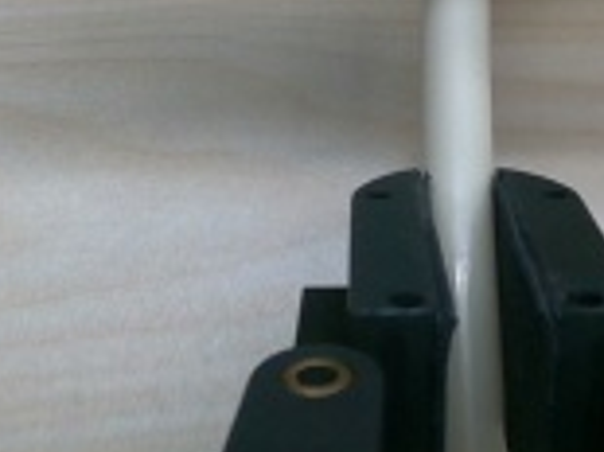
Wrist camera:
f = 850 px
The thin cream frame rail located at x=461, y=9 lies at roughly 112 millimetres from the camera.
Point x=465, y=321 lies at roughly 94 millimetres from the camera.
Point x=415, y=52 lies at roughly 145 millimetres from the camera.
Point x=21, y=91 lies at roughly 148 millimetres from the camera.
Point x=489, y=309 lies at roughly 94 millimetres from the camera.
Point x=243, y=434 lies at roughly 66 millimetres from the camera.
